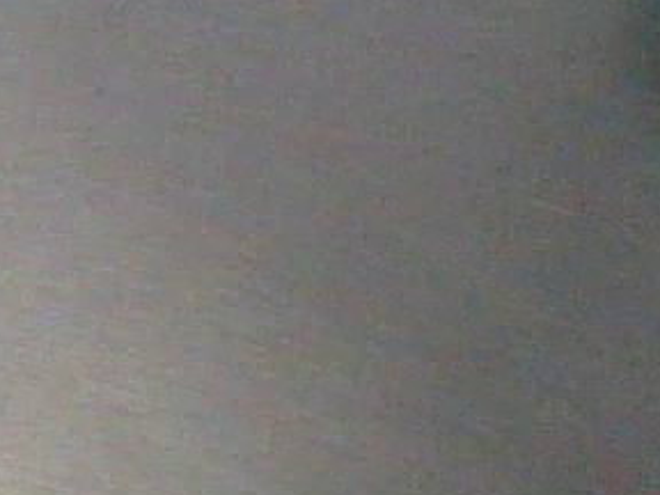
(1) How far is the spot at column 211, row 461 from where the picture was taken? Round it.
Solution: 12 centimeters.
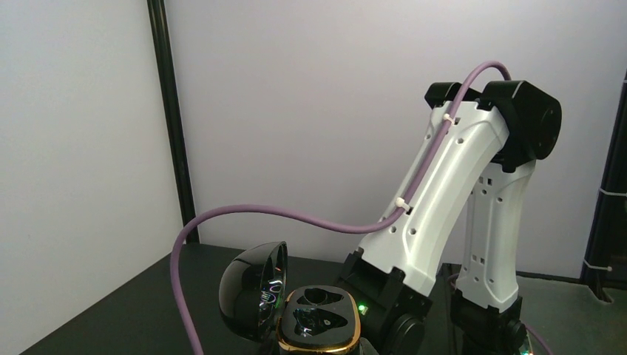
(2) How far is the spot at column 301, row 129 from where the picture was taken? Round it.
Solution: 80 centimeters.
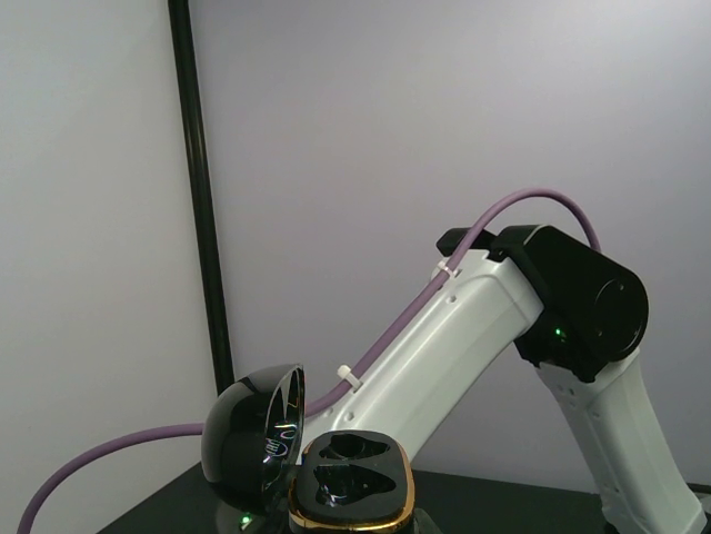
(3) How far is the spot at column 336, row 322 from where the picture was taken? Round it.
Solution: 92 centimeters.
